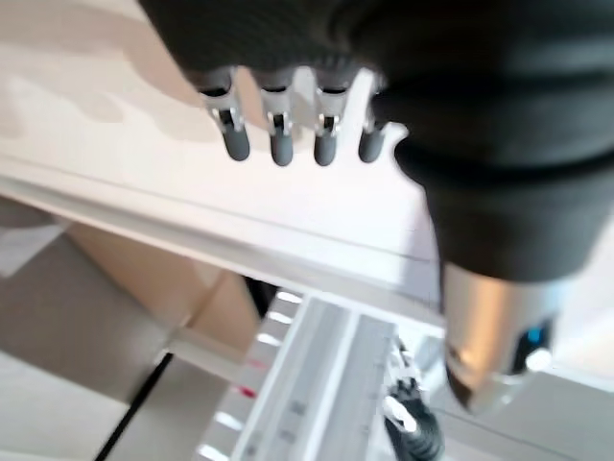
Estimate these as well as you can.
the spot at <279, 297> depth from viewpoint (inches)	15
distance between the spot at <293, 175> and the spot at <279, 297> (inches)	8
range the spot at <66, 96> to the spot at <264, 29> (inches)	11
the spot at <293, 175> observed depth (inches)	8
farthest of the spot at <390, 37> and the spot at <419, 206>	spot at <419, 206>
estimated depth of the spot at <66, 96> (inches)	10
